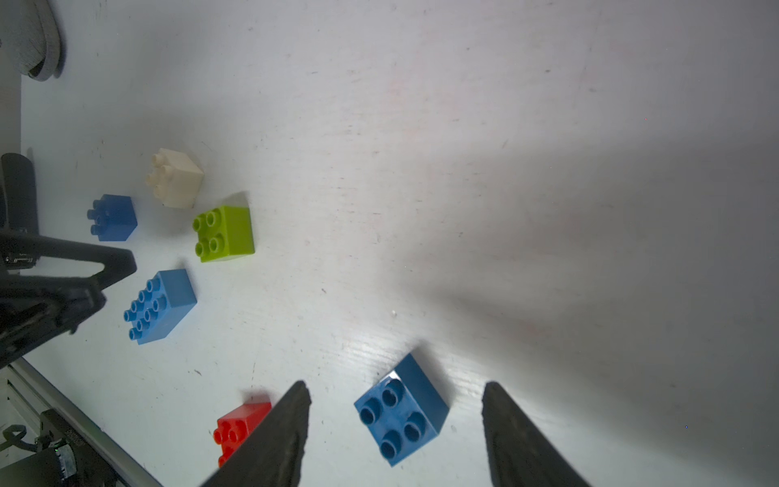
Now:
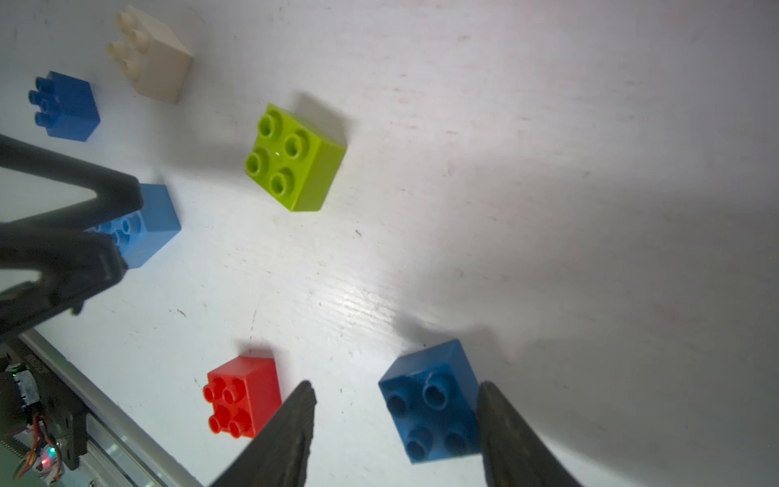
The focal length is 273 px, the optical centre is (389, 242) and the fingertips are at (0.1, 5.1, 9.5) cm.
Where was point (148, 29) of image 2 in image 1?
[173, 164]
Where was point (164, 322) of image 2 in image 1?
[184, 382]
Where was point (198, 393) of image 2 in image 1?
[210, 441]
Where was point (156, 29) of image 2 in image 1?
[178, 161]
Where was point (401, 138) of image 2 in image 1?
[345, 220]
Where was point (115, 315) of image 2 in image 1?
[144, 382]
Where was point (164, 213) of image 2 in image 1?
[184, 291]
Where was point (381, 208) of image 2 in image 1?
[337, 270]
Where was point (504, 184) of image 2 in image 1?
[413, 246]
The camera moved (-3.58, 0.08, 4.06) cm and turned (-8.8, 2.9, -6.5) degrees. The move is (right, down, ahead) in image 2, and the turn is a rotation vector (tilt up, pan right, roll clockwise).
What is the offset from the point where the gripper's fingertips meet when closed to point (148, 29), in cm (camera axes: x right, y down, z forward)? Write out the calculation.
Same point in image 1: (173, 164)
Lens distortion: small, but non-square pixels can throw off triangulation
Depth by eye ~ 14.4 cm
Right of the camera ~ -12.8 cm
Down from the camera ~ -10.5 cm
From the fingertips = (right, down, depth) - fingertips = (-12.8, -10.5, 14.4) - (0.1, 5.1, 9.5) = (-12.9, -15.6, 4.9) cm
Between the fingers? no
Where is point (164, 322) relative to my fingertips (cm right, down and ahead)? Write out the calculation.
Same point in image 1: (184, 382)
Lens distortion: small
Without the rotation = (184, 382) rotated by (8.8, -2.9, 6.5) degrees = (162, 313)
Parallax in y = 313 - 322 = -9 px, too small to triangulate
Depth by eye ~ 19.6 cm
Right of the camera ~ -16.1 cm
Down from the camera ~ 5.4 cm
From the fingertips = (right, down, depth) - fingertips = (-16.1, 5.4, 19.6) - (0.1, 5.1, 9.5) = (-16.2, 0.3, 10.1) cm
Between the fingers? no
